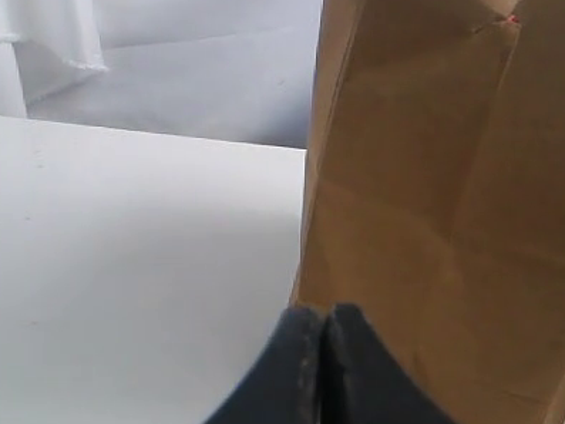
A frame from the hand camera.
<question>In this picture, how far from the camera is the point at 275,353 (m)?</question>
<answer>Roughly 0.097 meters from the viewpoint.</answer>
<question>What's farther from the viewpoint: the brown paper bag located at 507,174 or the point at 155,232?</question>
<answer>I'd go with the point at 155,232.</answer>
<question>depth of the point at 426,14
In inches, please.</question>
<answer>Roughly 11.4 inches from the viewpoint.</answer>
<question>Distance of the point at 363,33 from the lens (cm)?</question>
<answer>Around 30.1 centimeters.</answer>
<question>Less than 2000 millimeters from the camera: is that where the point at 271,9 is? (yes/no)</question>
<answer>yes</answer>
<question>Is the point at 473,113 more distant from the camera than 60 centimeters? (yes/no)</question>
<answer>no</answer>
